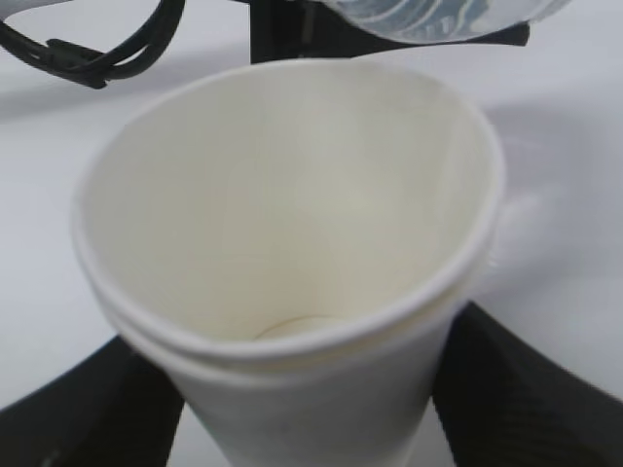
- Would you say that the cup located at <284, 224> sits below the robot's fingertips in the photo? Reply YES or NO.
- NO.
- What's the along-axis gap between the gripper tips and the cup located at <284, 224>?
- 1.8 cm.
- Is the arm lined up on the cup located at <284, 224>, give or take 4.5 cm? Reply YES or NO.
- YES.
